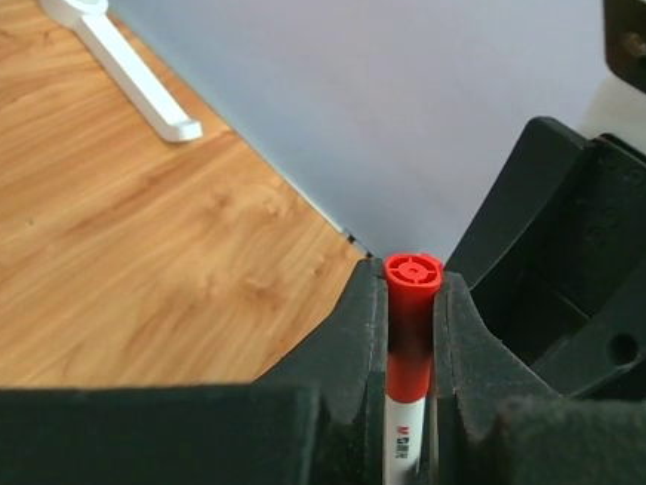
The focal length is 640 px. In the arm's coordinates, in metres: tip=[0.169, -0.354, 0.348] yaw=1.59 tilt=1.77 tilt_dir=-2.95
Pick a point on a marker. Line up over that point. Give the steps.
Marker: at (411, 270)
Where the gripper would land: below the picture
Error right in the picture: about -0.009 m
Error up in the picture: about -0.012 m (measured in the arm's xy plane; from this camera angle, the point appears above the landing spot)
Picture right, in the arm's axes = (cos(yaw), sin(yaw)) = (cos(1.59), sin(1.59)) = (-0.019, 1.000)
Picture up, in the arm's axes = (-sin(yaw), cos(yaw)) = (-1.000, -0.019)
Move = error right * picture right + error up * picture up = -0.009 * (-0.019, 1.000) + (-0.012) * (-1.000, -0.019) = (0.012, -0.009) m
New position = tip + move = (0.169, -0.354) + (0.012, -0.009) = (0.181, -0.363) m
Length of the move = sqrt(0.012^2 + (-0.009)^2) = 0.015 m
Already lined up (within 0.02 m)? 0.015 < 0.02, so yes
